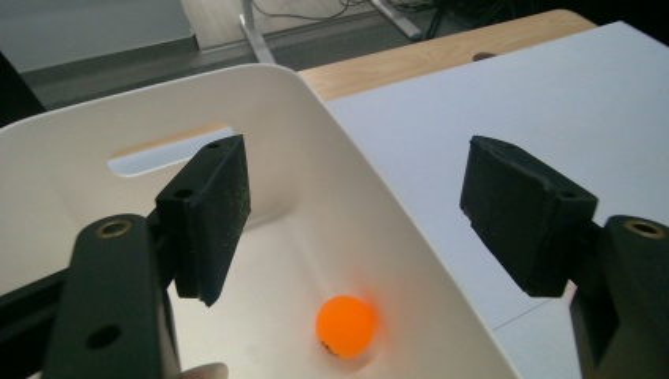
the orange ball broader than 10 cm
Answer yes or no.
No.
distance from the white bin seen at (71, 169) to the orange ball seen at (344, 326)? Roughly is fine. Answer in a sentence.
The estimated distance from the orange ball to the white bin is 20 cm.
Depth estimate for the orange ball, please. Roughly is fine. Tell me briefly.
The camera depth at the orange ball is 24 cm.
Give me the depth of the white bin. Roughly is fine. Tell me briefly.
The white bin is at a depth of 21 cm.
